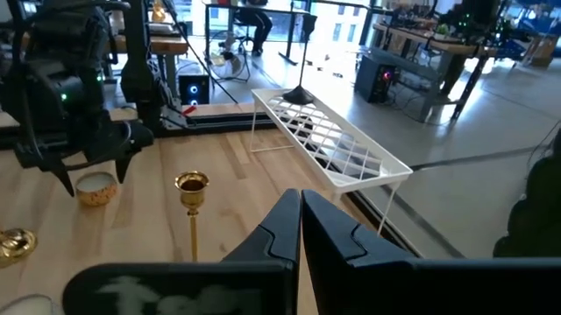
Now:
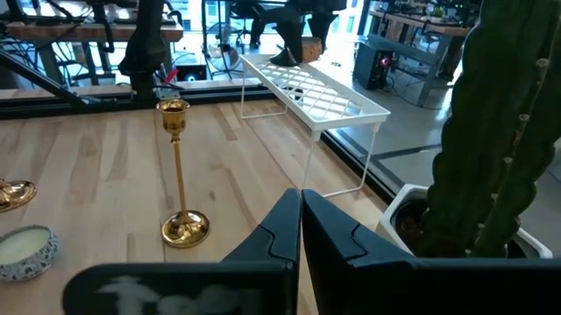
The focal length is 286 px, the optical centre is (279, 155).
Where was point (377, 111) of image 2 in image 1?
[399, 170]
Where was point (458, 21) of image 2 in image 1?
[461, 38]
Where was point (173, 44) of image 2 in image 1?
[177, 56]
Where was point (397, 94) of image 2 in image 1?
[398, 108]
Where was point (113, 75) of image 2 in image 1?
[114, 81]
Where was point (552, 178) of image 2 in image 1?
hidden
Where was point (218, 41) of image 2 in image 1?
[221, 49]
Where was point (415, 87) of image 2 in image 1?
[416, 102]
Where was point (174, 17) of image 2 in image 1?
[180, 28]
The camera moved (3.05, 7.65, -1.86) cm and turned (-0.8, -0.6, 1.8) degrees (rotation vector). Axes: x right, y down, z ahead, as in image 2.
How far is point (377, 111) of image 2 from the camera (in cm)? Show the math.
Same point in image 1: (399, 170)
Lens distortion: small
Corrected for the turn = (399, 170) rotated by (0.8, 0.6, -1.8) degrees = (403, 162)
Disparity in y = 162 - 111 = 51 px
Pixels from centre = 162 - 155 = 7 px
Depth = (focal length * move down - pixels from centre * move ahead) / disparity = (286 * 7.65 - 7 * (-1.86)) / 51 = (2187.9 - (-13.02)) / 51 = 2200.92 / 51 = 43.2 cm
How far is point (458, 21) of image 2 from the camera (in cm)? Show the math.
Same point in image 1: (461, 38)
Lens distortion: small
Corrected for the turn = (461, 38) rotated by (0.8, 0.6, -1.8) degrees = (462, 27)
Disparity in y = 27 - 21 = 6 px, too small to triangulate
Depth by eye ~ 296.6 cm
